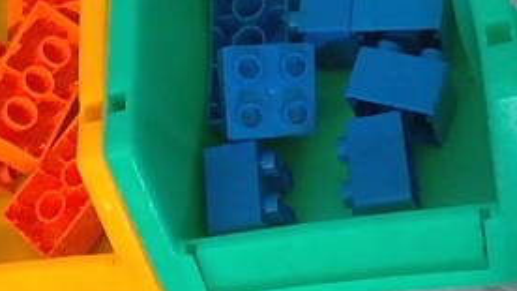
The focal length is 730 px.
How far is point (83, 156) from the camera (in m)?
0.221
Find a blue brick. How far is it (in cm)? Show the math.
Position in the image: (272, 89)
Edge pixels: (221, 92), (315, 92)
Size in the image = 315 − 221 = 94 px
True size ≈ 3.2 cm
Distance from the camera = focal length × true size ÷ size in the image = 730 × 3.2 ÷ 94 = 24.9 cm
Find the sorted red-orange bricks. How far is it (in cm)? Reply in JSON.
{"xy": [29, 107], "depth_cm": 29.1}
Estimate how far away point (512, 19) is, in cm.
19.1
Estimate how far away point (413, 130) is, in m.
0.257
